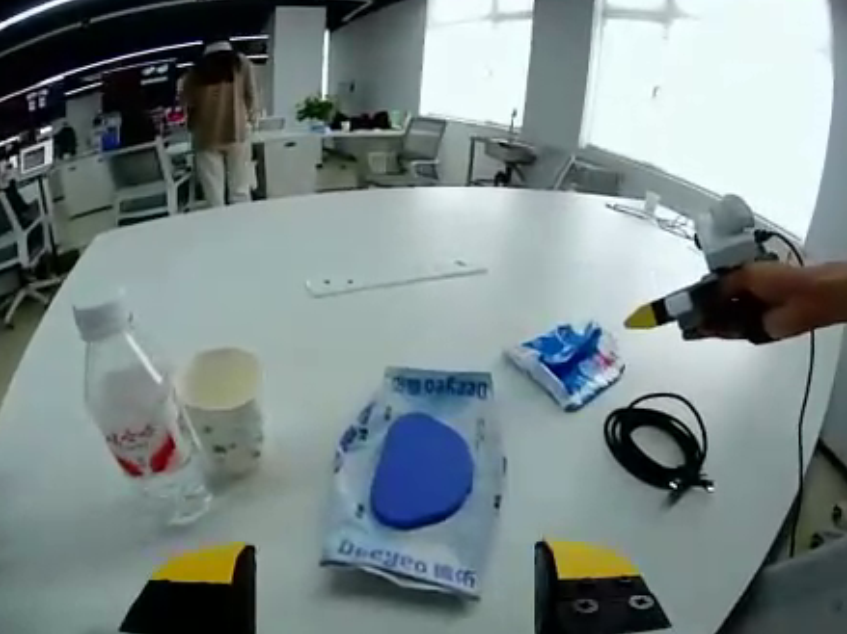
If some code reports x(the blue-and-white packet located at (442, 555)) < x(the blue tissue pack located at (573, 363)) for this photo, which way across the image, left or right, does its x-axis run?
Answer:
Right.
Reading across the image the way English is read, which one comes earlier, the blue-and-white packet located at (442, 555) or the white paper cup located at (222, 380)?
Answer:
The white paper cup.
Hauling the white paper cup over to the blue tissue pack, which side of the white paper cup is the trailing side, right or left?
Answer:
Left.
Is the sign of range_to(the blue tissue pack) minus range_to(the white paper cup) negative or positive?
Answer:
Positive.
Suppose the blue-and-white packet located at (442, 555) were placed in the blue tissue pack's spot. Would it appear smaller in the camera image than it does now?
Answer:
Yes.
